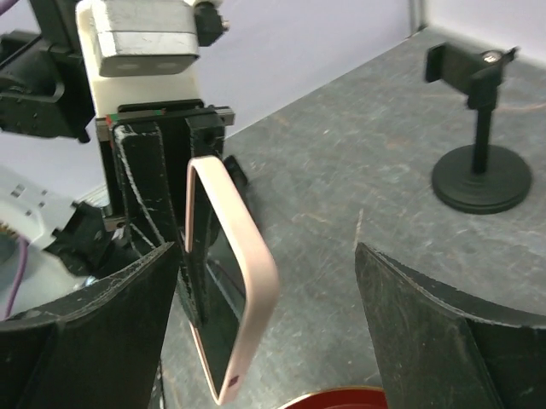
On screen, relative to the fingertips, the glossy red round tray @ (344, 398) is lower.
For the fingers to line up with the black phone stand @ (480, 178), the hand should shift 26.5 cm right.
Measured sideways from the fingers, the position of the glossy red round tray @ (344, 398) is 7.1 cm right.
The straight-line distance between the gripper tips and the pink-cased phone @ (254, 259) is 3.7 cm.
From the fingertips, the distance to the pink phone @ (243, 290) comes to 3.5 cm.
